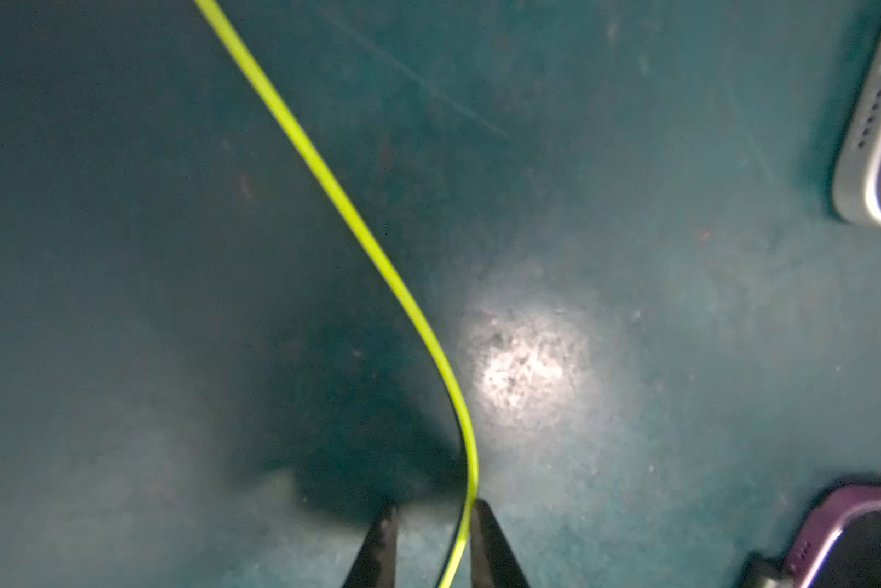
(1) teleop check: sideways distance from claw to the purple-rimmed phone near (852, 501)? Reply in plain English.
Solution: Relative to the jaws, the side-to-side position of the purple-rimmed phone near (852, 501) is 12.9 cm to the right.
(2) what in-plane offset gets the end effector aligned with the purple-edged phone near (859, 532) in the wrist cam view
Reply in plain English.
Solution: Getting the TCP in line with the purple-edged phone near (859, 532) takes 13.5 cm to the right and 2.2 cm down.
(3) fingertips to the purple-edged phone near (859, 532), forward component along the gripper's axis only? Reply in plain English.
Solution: In the gripper's forward direction, the gap from the tips to the purple-edged phone near (859, 532) measures 1.3 cm.
